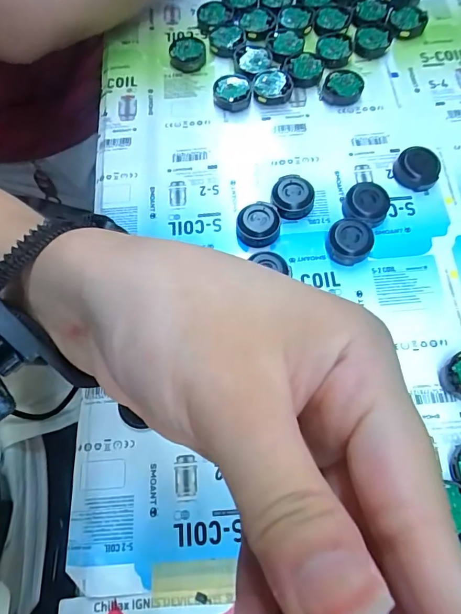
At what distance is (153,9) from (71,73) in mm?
182

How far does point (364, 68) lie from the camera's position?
342mm

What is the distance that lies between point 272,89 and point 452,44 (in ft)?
0.527

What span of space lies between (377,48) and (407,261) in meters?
0.191

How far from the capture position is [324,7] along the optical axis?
358 millimetres

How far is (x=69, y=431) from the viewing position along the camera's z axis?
28.8 cm

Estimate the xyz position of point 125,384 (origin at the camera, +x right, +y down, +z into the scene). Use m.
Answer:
(-0.024, 0.017, 0.095)

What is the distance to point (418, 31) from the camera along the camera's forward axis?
35.0cm

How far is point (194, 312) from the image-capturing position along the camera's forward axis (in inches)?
3.54

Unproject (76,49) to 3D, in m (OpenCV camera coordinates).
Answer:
(-0.176, -0.294, 0.481)

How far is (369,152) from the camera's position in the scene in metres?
0.312

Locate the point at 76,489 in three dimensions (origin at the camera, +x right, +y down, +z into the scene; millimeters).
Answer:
(-86, 102, 236)

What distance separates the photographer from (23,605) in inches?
9.19

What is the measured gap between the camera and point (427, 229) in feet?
0.946

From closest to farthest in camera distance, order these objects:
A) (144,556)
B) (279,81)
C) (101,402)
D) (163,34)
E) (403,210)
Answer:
1. (144,556)
2. (101,402)
3. (403,210)
4. (279,81)
5. (163,34)

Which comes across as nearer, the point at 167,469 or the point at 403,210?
the point at 167,469

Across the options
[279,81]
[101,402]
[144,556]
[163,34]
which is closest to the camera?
[144,556]

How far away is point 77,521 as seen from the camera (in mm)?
229

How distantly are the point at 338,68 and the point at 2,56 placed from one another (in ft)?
0.871

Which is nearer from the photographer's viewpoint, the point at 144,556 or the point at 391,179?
the point at 144,556

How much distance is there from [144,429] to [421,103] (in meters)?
0.316

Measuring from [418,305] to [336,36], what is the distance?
0.235 meters

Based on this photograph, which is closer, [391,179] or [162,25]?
[391,179]
